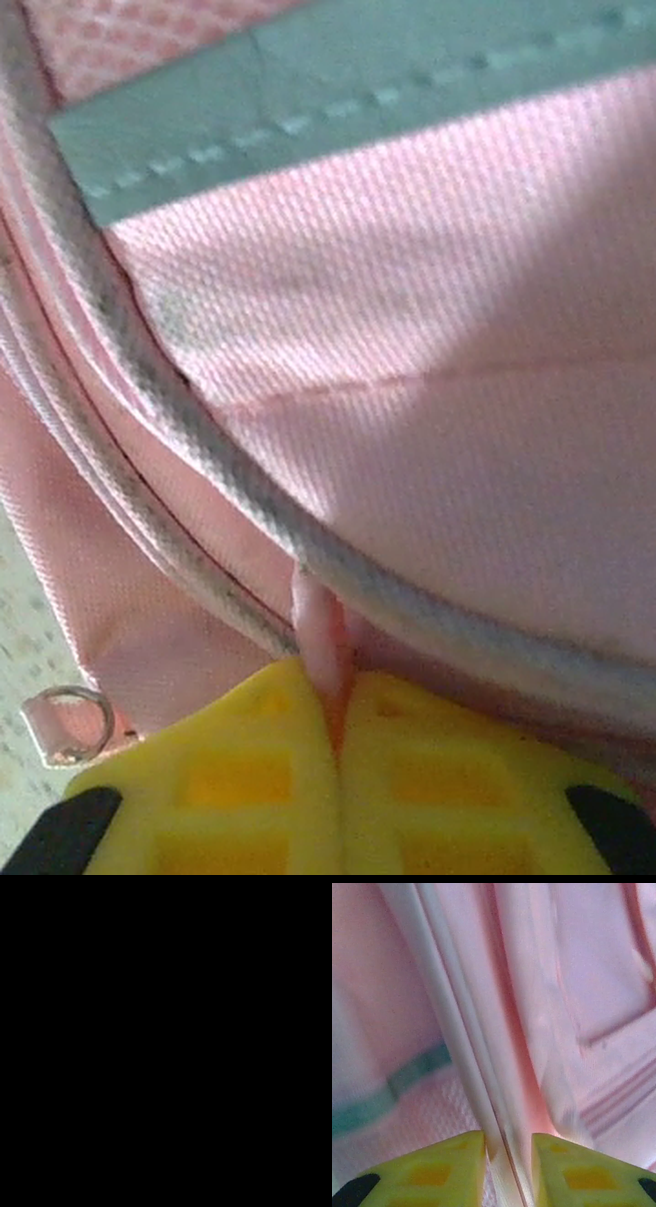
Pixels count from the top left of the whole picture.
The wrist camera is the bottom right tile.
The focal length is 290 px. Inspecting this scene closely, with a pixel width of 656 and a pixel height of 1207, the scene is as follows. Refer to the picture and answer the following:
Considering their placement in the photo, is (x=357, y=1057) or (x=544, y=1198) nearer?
(x=544, y=1198)

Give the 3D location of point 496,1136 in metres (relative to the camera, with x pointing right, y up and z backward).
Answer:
(0.001, -0.036, -0.114)

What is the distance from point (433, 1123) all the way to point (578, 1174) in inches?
3.18

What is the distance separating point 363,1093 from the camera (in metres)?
0.123

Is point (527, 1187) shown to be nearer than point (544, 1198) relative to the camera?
No

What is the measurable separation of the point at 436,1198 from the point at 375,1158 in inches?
3.14

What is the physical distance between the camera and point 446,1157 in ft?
0.241

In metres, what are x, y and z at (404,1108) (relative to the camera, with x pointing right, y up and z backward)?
(-0.041, -0.029, -0.133)

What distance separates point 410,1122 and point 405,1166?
6.7 centimetres

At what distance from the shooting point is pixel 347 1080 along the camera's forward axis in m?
0.120

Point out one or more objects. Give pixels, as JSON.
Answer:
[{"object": "bag", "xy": [600, 976]}]

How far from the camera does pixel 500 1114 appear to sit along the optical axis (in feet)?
0.375

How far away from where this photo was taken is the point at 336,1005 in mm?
119

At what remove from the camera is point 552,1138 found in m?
0.083

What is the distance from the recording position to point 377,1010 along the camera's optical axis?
0.131 m

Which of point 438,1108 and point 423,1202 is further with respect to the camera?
point 438,1108

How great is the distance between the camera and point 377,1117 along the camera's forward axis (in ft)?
0.412

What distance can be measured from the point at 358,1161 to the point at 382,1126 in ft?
0.056
